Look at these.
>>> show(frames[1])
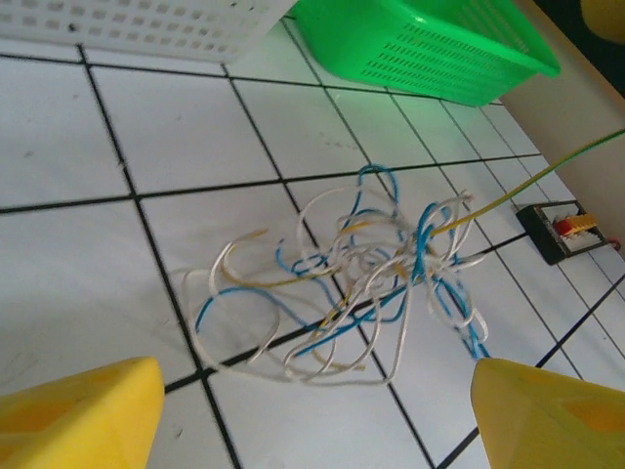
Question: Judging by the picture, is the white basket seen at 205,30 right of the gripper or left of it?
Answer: Left

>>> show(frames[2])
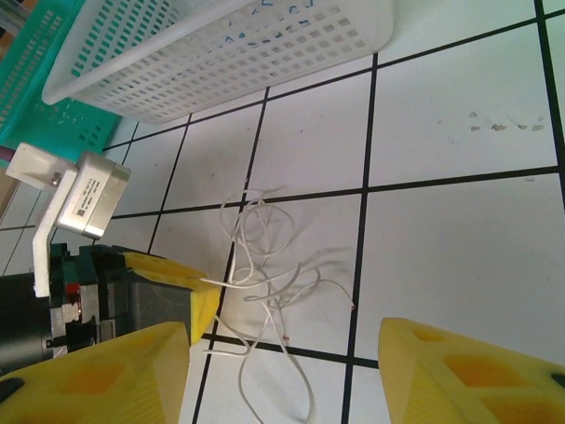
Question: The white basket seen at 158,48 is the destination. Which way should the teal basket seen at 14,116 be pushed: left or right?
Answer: Right

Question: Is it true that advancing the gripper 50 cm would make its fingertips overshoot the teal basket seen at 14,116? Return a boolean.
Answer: True

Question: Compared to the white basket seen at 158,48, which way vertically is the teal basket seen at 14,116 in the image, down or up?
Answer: Down

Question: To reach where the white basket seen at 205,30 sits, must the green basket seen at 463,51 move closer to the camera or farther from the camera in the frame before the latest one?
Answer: Closer

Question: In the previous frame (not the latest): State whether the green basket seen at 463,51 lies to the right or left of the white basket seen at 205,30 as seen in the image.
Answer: Right

